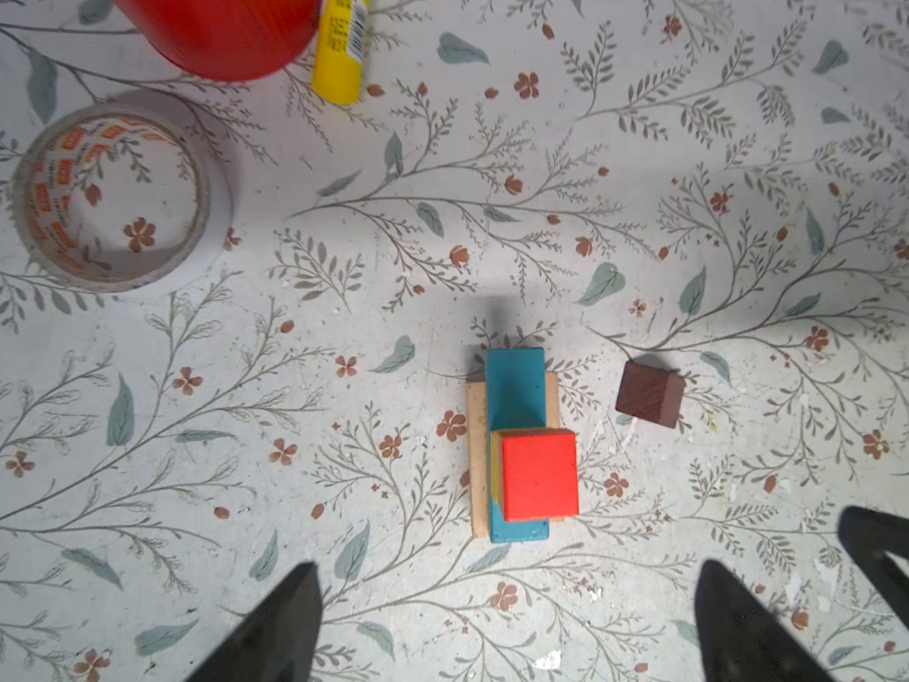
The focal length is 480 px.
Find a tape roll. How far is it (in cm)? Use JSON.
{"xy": [118, 188], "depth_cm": 26.4}
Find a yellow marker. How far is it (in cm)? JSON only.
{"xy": [337, 73], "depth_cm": 26.3}
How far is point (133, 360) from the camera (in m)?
0.259
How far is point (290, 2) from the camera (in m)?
0.250
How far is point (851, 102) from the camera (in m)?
0.334
